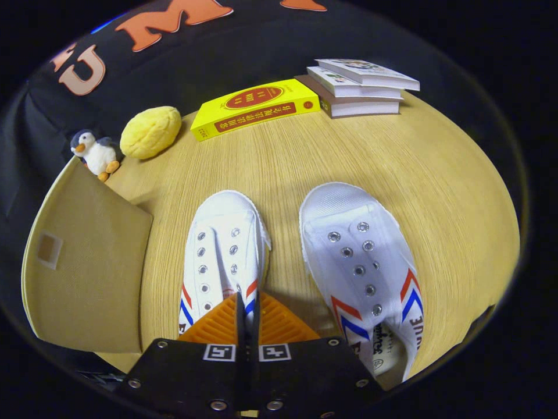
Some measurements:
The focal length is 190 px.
Prompt: In this image, is the desk @ [289, 169] over 20 inches away from the camera? True or false?
Response: false

Prompt: How far away from the viewer does the spot at pixel [291, 91] sit? A rough figure will do. Say it as you would aloud.
Response: thirteen inches

Prompt: 3 inches — is the spot at pixel [108, 276] closer than that to the camera? True or false?
Response: false

